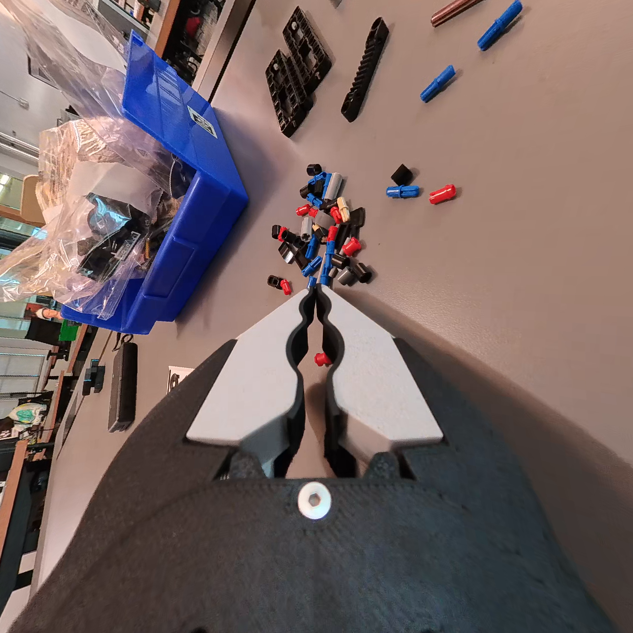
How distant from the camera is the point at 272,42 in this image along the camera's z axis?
0.920ft

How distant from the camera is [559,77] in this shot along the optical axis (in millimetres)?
95

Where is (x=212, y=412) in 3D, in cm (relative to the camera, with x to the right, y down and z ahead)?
(-2.7, 2.5, 6.9)

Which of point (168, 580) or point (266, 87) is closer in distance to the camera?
point (168, 580)

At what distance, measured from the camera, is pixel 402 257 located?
12.7cm

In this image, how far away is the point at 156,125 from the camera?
0.617ft

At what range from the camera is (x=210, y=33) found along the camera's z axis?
3.555 m

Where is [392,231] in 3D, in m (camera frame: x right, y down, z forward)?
(0.038, -0.042, 0.133)

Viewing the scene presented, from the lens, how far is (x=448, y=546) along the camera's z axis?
0.044 metres

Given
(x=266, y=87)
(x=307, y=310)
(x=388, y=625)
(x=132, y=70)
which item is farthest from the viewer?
(x=266, y=87)

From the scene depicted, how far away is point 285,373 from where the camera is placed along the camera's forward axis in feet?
0.266

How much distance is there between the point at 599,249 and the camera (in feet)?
0.264

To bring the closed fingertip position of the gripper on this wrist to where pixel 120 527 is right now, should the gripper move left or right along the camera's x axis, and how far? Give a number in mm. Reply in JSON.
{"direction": "left", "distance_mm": 36}

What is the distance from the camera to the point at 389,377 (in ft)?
0.262

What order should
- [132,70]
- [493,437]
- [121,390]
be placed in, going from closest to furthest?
[493,437]
[132,70]
[121,390]

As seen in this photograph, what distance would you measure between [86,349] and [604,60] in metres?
3.128

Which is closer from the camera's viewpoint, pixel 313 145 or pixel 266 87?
pixel 313 145

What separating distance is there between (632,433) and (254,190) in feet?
0.894

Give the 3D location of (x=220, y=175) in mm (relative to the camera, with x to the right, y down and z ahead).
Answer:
(-80, -118, 221)

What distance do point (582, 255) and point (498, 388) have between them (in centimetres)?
4.9

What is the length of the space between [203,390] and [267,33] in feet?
1.308

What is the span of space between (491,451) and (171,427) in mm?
76

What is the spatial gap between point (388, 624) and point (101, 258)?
11.82 inches

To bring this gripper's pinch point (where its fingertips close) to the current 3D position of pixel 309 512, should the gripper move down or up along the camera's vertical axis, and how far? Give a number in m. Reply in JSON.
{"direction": "down", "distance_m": 0.053}

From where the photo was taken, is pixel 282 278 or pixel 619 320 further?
pixel 282 278

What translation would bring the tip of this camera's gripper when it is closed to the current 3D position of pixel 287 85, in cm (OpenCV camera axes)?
(-2.4, -18.0, 7.3)

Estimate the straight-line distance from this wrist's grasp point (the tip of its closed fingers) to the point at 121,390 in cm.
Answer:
39.7
